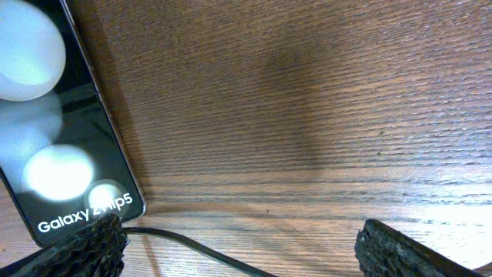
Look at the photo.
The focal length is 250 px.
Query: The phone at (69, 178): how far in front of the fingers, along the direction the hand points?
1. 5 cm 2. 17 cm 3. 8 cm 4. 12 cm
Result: 1
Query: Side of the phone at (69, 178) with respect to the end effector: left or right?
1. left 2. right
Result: 1
